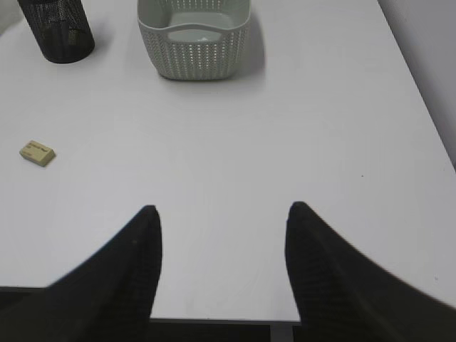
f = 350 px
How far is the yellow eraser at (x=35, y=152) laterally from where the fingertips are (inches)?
Left by 8.2 in
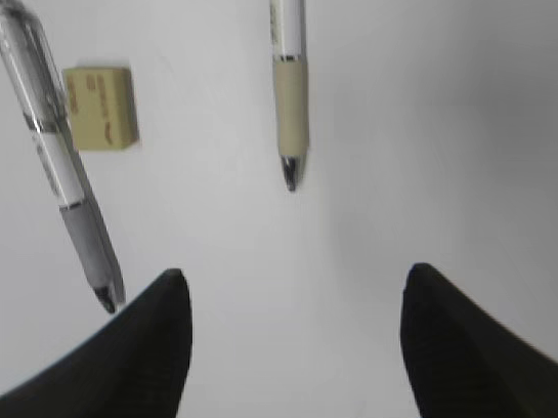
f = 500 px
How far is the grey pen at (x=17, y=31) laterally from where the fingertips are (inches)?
Left by 4.1 in
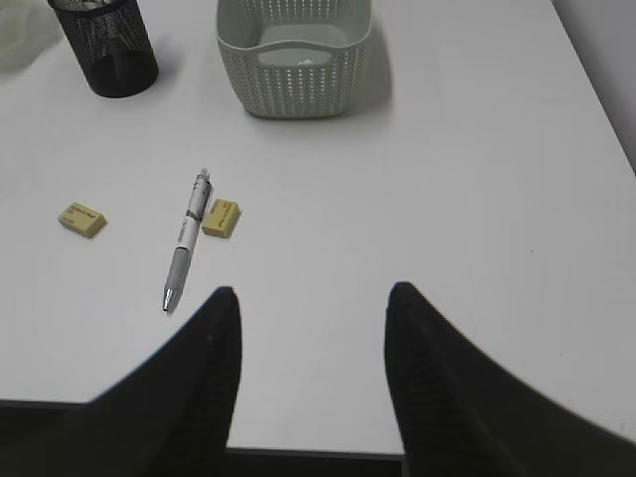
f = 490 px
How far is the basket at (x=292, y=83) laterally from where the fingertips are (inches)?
Left by 0.6 in
